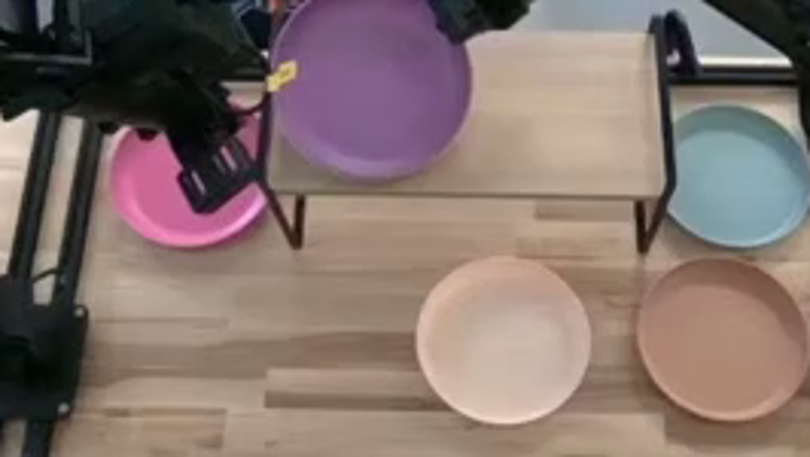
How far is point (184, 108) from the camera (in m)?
0.689
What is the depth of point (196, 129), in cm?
70.0
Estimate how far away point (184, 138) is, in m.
0.700
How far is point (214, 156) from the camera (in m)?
0.683
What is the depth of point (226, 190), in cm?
68.4
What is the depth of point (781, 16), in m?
0.727
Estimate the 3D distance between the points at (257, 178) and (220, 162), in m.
0.028
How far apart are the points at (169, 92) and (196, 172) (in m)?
0.059
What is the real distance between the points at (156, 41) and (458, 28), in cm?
33.1
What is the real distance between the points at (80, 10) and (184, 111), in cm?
12.8
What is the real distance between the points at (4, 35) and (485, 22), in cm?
43.7
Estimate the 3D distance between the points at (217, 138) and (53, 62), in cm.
14.9
